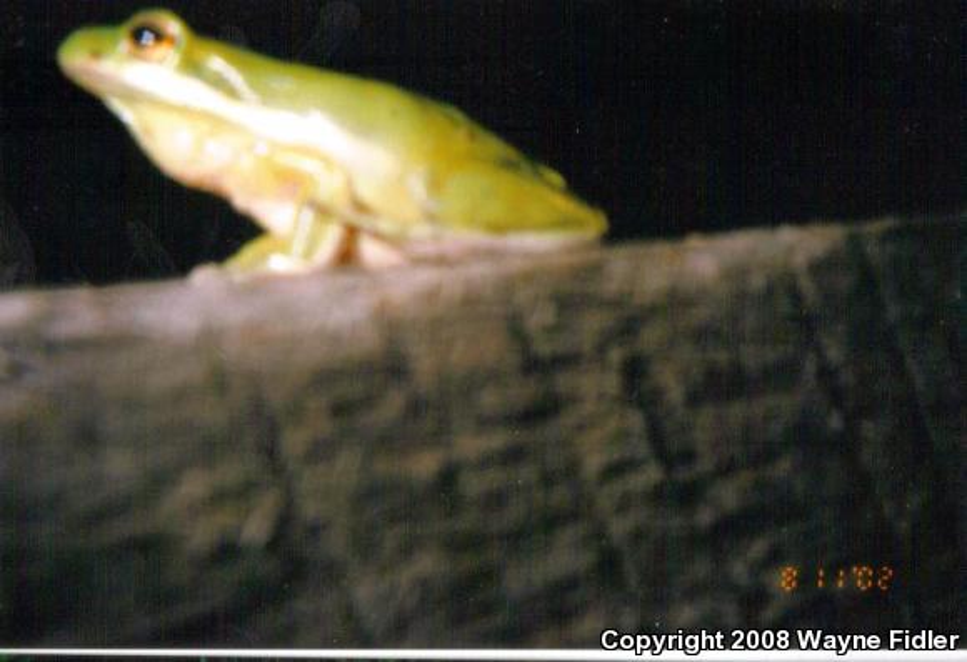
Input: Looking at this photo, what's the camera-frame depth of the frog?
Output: roughly 11.5 centimeters
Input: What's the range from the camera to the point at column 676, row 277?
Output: roughly 10.7 centimeters
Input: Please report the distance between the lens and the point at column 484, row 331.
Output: roughly 10.1 centimeters
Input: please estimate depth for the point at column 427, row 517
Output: roughly 10.0 centimeters
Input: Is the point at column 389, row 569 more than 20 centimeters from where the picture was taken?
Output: nope
